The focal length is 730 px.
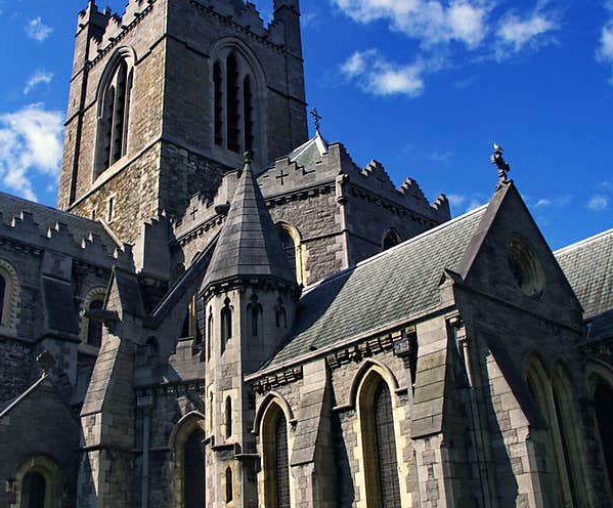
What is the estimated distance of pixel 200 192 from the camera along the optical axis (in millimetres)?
31106

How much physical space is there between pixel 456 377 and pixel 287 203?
42.2 ft

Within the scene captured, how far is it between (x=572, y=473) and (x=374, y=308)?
17.7ft

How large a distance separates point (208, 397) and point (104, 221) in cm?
1757

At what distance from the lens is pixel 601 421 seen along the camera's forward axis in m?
16.6

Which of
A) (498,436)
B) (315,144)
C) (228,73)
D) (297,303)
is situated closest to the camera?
(498,436)

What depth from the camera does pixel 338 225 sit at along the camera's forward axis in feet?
80.3

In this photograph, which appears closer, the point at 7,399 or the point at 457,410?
the point at 457,410

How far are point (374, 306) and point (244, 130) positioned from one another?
2066 cm

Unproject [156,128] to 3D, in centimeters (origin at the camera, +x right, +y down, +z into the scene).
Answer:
(-665, -554, 3220)

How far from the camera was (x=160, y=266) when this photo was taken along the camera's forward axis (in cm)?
2752

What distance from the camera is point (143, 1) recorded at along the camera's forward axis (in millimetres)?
37163

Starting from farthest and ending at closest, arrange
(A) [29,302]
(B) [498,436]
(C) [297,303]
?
1. (A) [29,302]
2. (C) [297,303]
3. (B) [498,436]

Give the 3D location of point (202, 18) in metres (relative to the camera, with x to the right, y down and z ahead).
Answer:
(-5.19, -11.62, 36.47)

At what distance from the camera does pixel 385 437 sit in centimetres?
1494

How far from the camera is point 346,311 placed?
18.3 meters

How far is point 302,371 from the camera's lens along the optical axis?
54.6ft

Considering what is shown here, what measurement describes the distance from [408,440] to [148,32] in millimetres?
27708

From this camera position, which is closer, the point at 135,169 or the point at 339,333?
the point at 339,333

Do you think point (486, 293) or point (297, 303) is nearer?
point (486, 293)

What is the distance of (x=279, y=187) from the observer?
25769 mm

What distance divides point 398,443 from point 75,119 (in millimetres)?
30371

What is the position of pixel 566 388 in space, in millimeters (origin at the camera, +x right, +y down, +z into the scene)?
(5575, 2906, 16153)
